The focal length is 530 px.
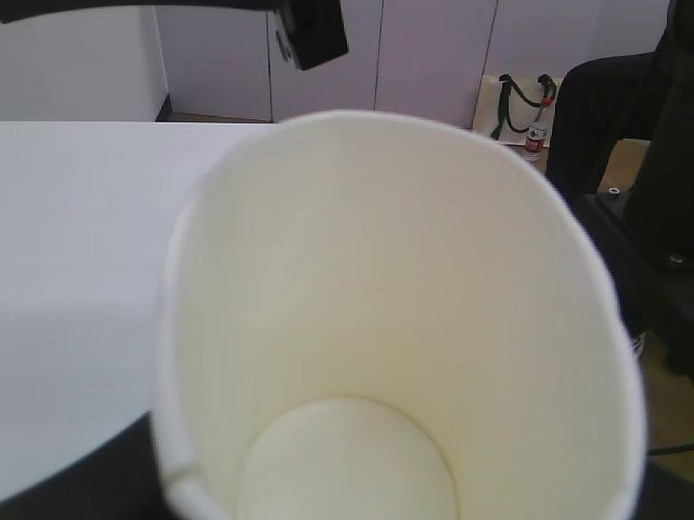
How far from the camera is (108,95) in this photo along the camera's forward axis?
4.312 feet

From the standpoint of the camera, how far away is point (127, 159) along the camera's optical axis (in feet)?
1.420

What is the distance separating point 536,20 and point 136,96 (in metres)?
1.283

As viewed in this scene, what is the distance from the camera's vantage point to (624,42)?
5.999 feet

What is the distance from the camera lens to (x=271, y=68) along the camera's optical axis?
1768 millimetres

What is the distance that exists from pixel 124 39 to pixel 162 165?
45.89 inches

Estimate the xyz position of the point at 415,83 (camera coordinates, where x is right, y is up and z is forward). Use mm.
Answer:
(239, 550, 1855)

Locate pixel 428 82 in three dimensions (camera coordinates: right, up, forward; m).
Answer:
(0.284, 0.555, 1.860)

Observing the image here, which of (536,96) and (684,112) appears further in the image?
(536,96)

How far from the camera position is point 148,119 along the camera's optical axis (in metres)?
1.590

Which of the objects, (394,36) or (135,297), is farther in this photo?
(394,36)

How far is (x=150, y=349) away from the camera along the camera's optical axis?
28.0 cm

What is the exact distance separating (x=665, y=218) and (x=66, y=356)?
0.313 meters

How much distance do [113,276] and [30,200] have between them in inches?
4.44

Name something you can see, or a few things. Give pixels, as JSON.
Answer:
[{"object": "paper cup", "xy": [395, 324]}]

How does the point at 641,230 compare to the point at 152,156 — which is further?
the point at 152,156

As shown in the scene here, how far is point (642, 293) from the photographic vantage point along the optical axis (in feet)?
0.913

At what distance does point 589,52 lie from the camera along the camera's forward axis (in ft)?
6.038
